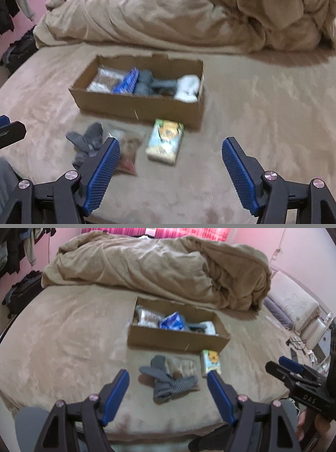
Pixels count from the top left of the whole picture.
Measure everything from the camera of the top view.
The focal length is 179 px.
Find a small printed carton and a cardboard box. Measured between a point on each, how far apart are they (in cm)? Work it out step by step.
Small printed carton: at (165, 141), depth ≈ 27.3 cm
Cardboard box: at (138, 105), depth ≈ 29.5 cm
Offset across the image ≈ 7.1 cm
Depth offset = 29.5 - 27.3 = 2.2 cm
Total distance = √(offset across the image² + depth offset²) = √(7.1² + 2.2²) = 7.4 cm
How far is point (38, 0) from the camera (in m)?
1.331
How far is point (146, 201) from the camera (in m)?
0.232
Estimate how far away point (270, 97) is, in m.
0.355
